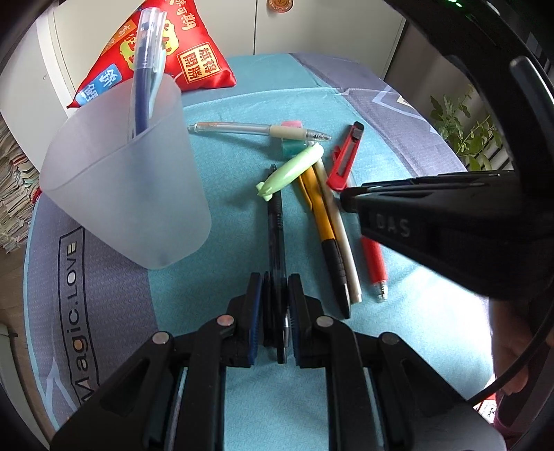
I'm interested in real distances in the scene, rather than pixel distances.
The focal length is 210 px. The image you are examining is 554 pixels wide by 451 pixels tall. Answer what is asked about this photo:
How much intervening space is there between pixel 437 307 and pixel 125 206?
8.17 inches

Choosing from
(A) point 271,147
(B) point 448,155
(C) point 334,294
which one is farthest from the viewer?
(B) point 448,155

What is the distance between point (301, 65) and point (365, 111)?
0.506ft

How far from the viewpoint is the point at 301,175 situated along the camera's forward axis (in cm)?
16.3

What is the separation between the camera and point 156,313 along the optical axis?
11.0 centimetres

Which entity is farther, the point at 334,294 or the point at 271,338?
the point at 334,294

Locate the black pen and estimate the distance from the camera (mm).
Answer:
[276, 228], 138 mm

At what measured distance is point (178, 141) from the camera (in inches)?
2.75

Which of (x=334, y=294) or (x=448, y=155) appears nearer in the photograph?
(x=334, y=294)

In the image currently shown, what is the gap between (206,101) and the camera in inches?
8.17

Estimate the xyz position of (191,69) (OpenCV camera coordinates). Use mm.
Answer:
(-100, -181, 181)

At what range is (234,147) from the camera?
178mm

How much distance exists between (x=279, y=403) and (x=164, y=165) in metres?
0.136

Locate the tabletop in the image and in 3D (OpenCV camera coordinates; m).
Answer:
(242, 398), at (-0.021, 0.100, 0.092)

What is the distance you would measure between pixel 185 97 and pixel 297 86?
0.149 metres

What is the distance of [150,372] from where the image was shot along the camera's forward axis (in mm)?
46

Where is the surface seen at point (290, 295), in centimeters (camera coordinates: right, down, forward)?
(0.6, 3.4, 10.0)

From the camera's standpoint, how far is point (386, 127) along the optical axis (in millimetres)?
221

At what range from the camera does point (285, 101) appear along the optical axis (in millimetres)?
217
